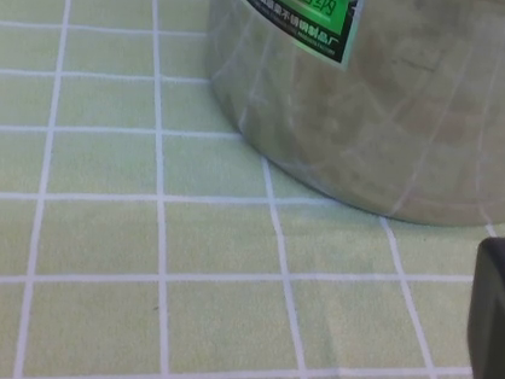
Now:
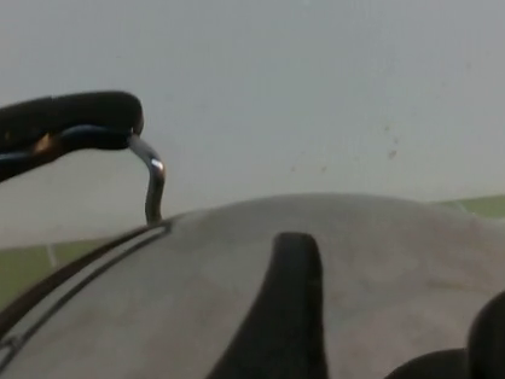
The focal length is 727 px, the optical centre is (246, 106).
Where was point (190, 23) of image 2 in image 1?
out of view
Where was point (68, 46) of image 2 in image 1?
out of view
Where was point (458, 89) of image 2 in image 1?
out of view
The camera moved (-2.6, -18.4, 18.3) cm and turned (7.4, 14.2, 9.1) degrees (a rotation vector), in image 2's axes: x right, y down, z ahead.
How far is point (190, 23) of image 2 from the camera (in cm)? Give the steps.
Same point in image 1: out of view, so can't triangulate
Depth by eye ≈ 33.1 cm
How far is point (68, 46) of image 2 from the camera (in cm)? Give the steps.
Same point in image 1: out of view, so can't triangulate
Depth by eye ≈ 31.9 cm
